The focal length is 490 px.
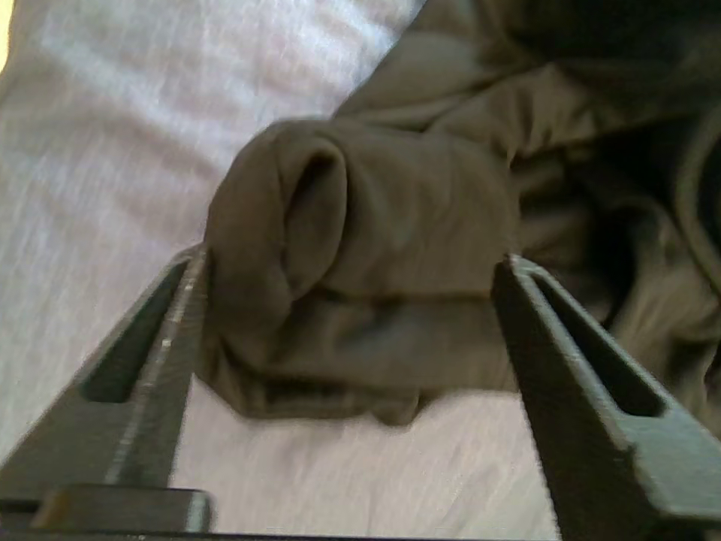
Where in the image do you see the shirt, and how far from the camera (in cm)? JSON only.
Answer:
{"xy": [375, 226], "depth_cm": 13.0}

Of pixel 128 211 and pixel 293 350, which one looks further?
pixel 128 211

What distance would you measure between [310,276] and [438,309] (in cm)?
4.6

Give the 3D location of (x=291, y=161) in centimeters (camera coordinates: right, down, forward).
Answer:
(-1.7, -2.6, 11.5)

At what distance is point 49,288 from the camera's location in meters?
0.154

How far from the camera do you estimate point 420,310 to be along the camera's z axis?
148 millimetres

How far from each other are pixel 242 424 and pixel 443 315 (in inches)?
3.22

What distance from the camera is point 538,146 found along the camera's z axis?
178 mm

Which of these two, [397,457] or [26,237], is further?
[397,457]

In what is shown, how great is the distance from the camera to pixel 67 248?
15.7 centimetres

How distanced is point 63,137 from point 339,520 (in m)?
0.186

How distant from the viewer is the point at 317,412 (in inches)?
6.31

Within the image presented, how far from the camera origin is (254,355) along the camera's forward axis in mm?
127

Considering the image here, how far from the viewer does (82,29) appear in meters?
0.179

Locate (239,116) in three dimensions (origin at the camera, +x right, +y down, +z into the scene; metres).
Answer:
(-0.048, -0.061, 0.191)

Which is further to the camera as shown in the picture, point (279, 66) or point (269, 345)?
point (279, 66)

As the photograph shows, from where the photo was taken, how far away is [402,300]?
146 millimetres

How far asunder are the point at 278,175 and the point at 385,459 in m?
0.138
